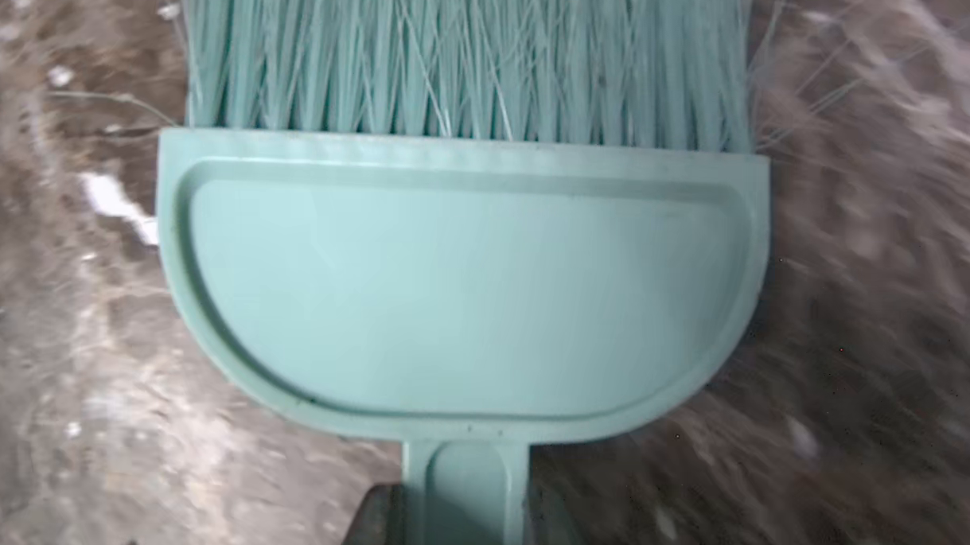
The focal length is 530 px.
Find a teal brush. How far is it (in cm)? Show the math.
Location: (465, 193)
Opposite edges: (161, 236), (764, 268)
Size in the image = √((764 - 161)² + (268 - 236)²) = 604 px
True size ≈ 11.8 cm
Distance = focal length × true size / size in the image = 530 × 11.8 / 604 = 10.4 cm
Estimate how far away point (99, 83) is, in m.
0.149
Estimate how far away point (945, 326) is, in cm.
14.1
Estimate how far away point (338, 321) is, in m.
0.099
